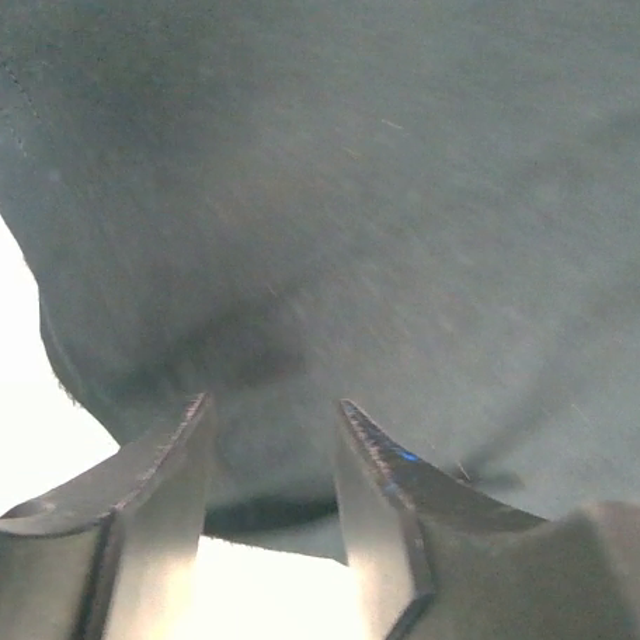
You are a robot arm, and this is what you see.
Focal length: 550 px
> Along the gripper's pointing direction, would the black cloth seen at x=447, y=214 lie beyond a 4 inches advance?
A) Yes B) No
B
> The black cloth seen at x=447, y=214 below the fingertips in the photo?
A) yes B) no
B
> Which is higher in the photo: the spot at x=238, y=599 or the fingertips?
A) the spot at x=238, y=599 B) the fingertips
B
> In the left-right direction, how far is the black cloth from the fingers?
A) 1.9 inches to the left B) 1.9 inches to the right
B
